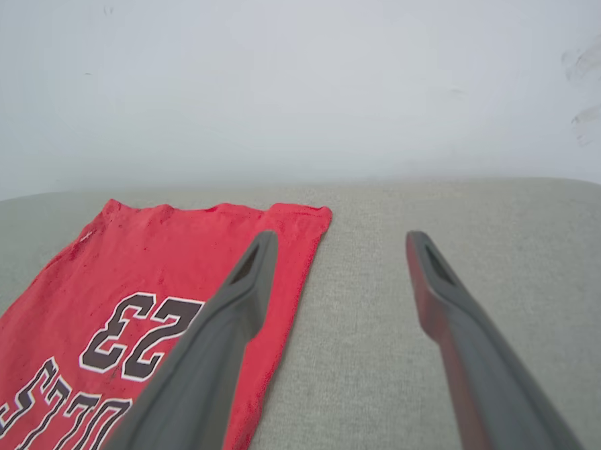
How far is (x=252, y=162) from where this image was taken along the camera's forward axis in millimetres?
680

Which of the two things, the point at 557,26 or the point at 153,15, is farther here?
the point at 153,15

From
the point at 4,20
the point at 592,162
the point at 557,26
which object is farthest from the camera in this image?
the point at 4,20

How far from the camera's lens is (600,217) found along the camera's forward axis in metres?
0.336

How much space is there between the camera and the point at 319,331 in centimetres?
29.1

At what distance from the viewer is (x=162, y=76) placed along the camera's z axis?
60.7cm

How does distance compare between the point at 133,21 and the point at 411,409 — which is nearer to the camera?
the point at 411,409

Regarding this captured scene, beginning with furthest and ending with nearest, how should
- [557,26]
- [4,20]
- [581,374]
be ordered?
[4,20] → [557,26] → [581,374]

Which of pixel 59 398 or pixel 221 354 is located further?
pixel 59 398

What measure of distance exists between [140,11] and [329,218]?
0.465 metres

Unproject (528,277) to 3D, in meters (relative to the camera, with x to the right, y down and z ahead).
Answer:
(0.218, 0.051, 0.290)

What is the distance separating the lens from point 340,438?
0.751 feet

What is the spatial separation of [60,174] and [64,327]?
63.4 cm

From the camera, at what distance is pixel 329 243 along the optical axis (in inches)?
14.70

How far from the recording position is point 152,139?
70.4 cm

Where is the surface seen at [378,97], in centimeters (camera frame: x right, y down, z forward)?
(13.0, -21.4, 53.4)

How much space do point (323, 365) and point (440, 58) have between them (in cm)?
46.5

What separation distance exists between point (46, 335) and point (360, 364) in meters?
0.318

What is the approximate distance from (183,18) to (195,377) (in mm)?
612

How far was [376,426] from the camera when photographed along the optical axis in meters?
0.229

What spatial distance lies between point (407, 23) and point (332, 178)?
300 millimetres

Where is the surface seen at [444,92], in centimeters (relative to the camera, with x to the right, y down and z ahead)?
(23.1, -21.5, 50.2)

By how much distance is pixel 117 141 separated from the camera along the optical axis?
28.73 inches
